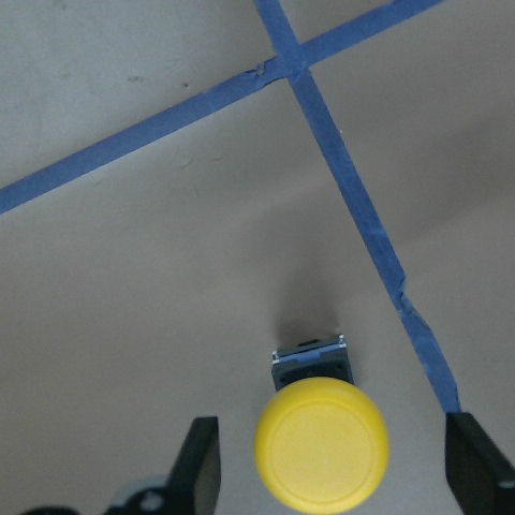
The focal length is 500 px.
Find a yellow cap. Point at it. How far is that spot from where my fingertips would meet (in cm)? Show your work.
Where the fingertips would meet: at (330, 437), depth ~ 16.0 cm
Yellow cap: at (321, 444), depth ~ 15.9 cm
Ahead = object depth - fingertip depth = 15.9 - 16.0 = -0.1 cm
Right of the fingertips ~ -0.3 cm
Down from the fingertips ~ 0.2 cm
Total distance = sqrt(ahead**2 + right**2 + down**2) = sqrt((-0.1)**2 + (-0.3)**2 + 0.2**2) = 0.4 cm
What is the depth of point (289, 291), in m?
0.216
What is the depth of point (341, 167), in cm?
21.4
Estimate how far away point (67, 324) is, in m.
0.219
